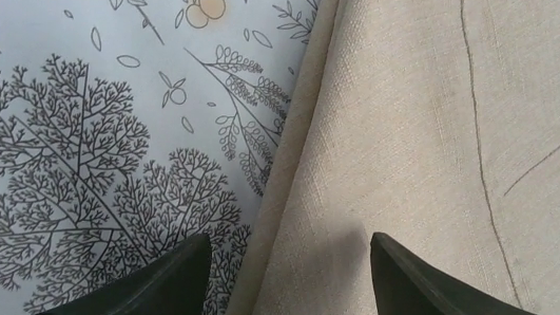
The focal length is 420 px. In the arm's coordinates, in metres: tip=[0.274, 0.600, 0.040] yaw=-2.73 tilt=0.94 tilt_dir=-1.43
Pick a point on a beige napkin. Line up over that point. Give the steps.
Beige napkin: pixel (459, 116)
Spot straight below the gripper: (288, 243)
Offset right in the image ≈ 0.078 m
Offset up in the image ≈ 0.052 m
Image right, in the arm's axes = (cos(yaw), sin(yaw)) = (cos(-2.73), sin(-2.73)) = (-0.916, -0.400)
Image up, in the arm's axes = (-sin(yaw), cos(yaw)) = (0.400, -0.916)
Move = offset right × image right + offset up × image up = 0.078 × (-0.916, -0.400) + 0.052 × (0.400, -0.916) = (-0.051, -0.079) m
New position = tip + move = (0.274, 0.600) + (-0.051, -0.079) = (0.223, 0.521) m
Length of the move = √((-0.051)² + (-0.079)²) = 0.094 m
Lined up before the move (within 0.02 m)? 0.094 ≥ 0.02, so no
